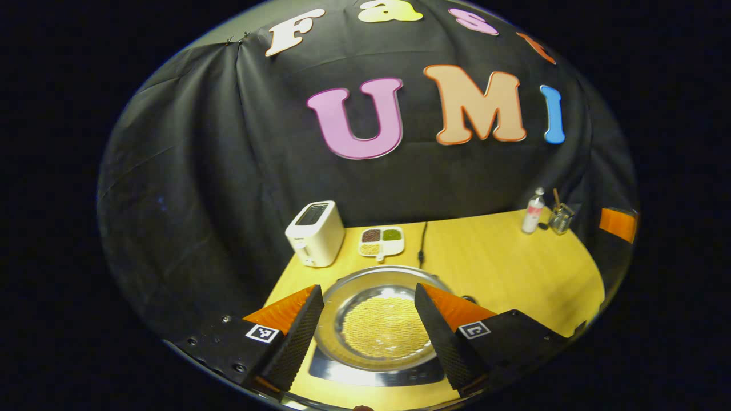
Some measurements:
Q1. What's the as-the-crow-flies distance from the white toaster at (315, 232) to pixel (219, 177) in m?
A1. 0.432m or so.

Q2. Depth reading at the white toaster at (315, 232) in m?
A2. The depth is 0.496m.

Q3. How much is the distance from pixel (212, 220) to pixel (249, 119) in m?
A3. I'd say 0.445m.

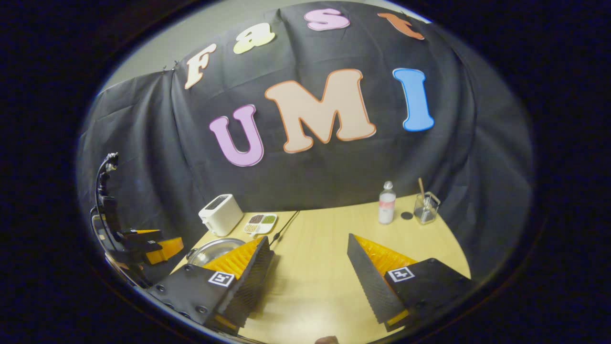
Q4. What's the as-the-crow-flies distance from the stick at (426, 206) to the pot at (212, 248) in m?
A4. 0.829m or so.

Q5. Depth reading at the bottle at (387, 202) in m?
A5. The depth is 0.479m.

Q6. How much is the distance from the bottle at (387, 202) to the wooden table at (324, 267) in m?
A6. I'd say 0.328m.

